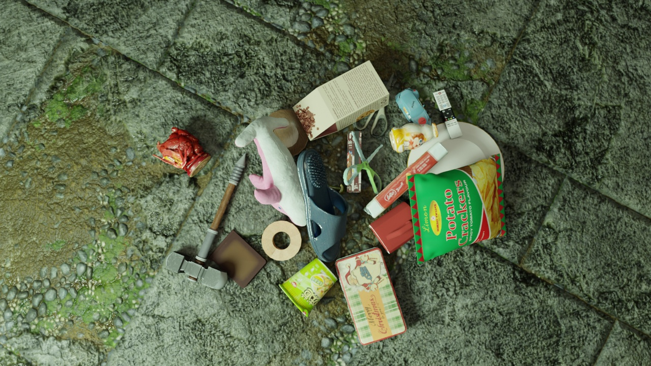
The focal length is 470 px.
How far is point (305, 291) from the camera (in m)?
1.018
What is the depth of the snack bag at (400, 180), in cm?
106.6
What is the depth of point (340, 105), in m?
1.059
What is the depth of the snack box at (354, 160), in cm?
110.0
